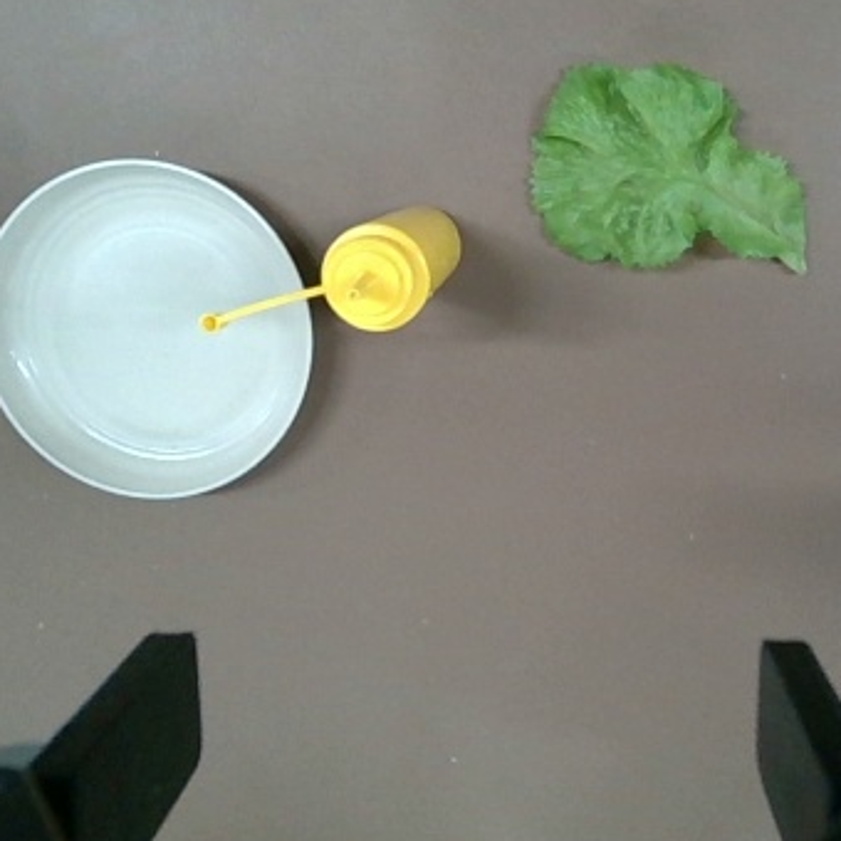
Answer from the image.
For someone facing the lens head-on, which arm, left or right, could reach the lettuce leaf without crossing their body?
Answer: Left.
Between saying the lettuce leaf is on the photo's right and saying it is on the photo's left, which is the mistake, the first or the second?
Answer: The second.
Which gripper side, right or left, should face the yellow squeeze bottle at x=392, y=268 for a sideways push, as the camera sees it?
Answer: Left.
